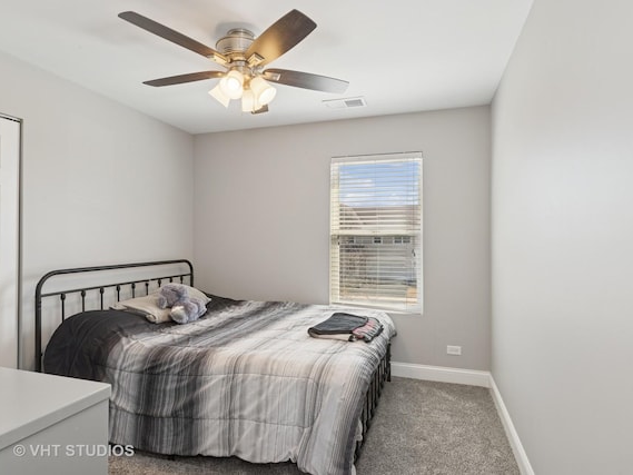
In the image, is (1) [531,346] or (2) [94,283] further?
(2) [94,283]

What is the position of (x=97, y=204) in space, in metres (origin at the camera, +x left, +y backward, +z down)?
(1.83, -3.15, -0.28)

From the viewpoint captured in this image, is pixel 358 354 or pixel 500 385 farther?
pixel 500 385

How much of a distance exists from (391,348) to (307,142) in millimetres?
2280

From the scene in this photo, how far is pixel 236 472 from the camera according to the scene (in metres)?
2.12

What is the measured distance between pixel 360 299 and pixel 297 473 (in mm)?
1906

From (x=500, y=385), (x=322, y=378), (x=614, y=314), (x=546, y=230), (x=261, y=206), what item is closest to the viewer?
(x=614, y=314)

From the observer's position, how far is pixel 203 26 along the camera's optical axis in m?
2.11

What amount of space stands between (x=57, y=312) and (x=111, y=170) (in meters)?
1.24

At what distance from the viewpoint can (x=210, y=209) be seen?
4.31 meters

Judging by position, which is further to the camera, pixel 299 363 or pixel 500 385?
pixel 500 385

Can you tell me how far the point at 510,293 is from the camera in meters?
2.39

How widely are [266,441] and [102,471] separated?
1042 millimetres

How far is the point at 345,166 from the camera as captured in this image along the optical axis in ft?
12.5

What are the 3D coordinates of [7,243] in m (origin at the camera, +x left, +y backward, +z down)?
(2.04, -2.51, 0.04)

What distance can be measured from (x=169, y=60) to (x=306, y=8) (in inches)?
44.6

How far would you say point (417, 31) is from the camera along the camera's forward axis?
214cm

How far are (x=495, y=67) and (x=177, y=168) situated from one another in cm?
325

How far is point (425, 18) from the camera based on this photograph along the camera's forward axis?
2.01 metres

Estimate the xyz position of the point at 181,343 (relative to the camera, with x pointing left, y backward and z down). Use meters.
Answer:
(0.89, -2.46, 0.70)

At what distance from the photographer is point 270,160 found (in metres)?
4.05

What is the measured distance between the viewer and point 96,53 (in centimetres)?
248

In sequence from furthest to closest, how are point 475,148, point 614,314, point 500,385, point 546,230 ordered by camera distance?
point 475,148 → point 500,385 → point 546,230 → point 614,314
